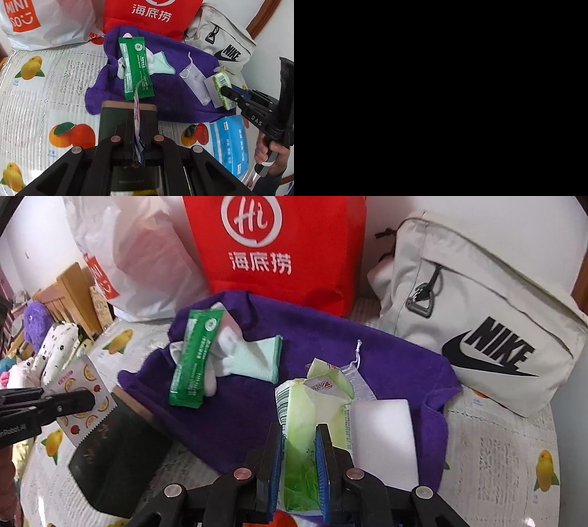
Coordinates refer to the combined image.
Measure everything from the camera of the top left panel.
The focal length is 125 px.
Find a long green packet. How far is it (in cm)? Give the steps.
Pixel: (136, 69)
Edge pixels: (123, 69), (147, 65)
Size in pixels = sqrt((147 - 123)^2 + (69 - 65)^2) = 24 px
Actual size: about 4.8 cm
Distance from the camera = focal length * actual size / size in pixels = 125 * 4.8 / 24 = 25.0 cm
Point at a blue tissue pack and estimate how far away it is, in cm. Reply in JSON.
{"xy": [229, 142], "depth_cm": 18.2}
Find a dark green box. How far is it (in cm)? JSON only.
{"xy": [111, 119], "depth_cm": 15.0}
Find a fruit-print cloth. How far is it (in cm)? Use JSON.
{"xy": [36, 83], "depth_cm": 19.7}
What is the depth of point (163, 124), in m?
0.23
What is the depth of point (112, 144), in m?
0.07
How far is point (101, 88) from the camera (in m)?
0.19
